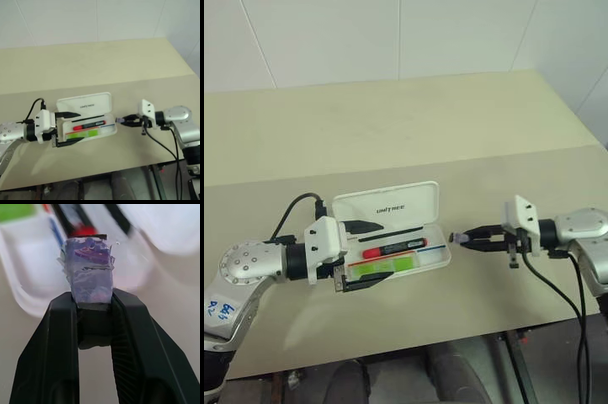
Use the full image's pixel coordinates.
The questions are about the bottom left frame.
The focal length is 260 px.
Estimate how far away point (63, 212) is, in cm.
19.0
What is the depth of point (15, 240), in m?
0.192
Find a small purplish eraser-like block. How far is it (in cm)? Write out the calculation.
Location: (91, 266)
Edges: (65, 269), (112, 269)
Span in the image = 112 - 65 = 47 px
Actual span: about 1.7 cm
Distance = focal length * actual span / span in the image = 260 * 1.7 / 47 = 9.4 cm
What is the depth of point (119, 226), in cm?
20.5
